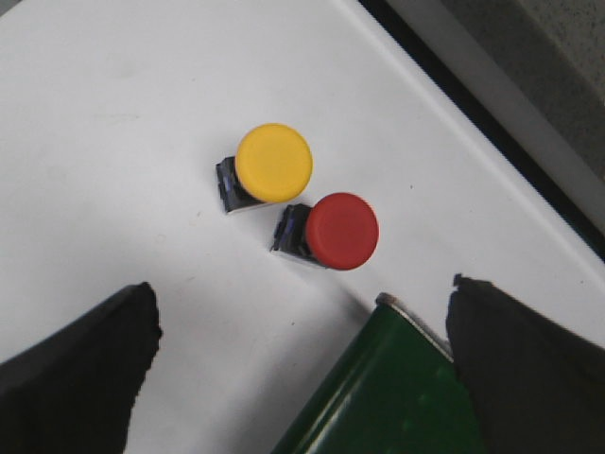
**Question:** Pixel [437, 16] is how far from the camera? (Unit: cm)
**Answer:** 30.6

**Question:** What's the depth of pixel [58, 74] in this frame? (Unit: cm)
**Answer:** 26.5

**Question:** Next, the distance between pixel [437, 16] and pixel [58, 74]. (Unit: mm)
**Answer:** 236

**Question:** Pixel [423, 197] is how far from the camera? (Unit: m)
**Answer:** 0.328

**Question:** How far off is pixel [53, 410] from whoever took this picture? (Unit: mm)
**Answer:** 72

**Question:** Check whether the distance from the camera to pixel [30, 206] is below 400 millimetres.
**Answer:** Yes.

